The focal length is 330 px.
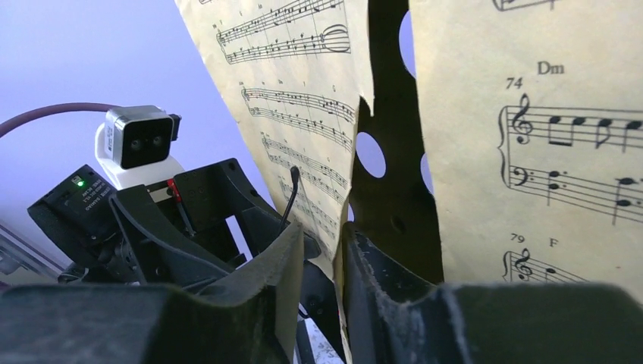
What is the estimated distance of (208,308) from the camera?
1.54 inches

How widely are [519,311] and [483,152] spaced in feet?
0.21

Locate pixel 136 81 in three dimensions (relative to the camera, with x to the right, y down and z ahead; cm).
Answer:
(-33.9, -18.8, 58.5)

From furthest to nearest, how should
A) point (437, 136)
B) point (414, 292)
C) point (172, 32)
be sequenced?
point (172, 32), point (437, 136), point (414, 292)

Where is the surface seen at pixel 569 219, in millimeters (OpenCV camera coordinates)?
(54, 7, 72)

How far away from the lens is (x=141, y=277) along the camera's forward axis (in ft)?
0.72

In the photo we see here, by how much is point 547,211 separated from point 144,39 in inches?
25.34

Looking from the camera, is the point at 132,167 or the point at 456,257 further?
the point at 132,167

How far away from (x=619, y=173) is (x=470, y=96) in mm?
35

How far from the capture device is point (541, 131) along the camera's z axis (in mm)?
74

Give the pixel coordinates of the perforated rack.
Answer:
(390, 152)

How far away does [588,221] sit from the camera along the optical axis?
69 millimetres

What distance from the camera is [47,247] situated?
68.8 cm

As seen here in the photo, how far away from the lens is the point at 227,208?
288mm

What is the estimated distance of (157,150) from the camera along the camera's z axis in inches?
10.53

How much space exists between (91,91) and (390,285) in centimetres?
68.5

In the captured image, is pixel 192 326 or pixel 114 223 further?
pixel 114 223

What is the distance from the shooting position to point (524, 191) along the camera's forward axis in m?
0.08
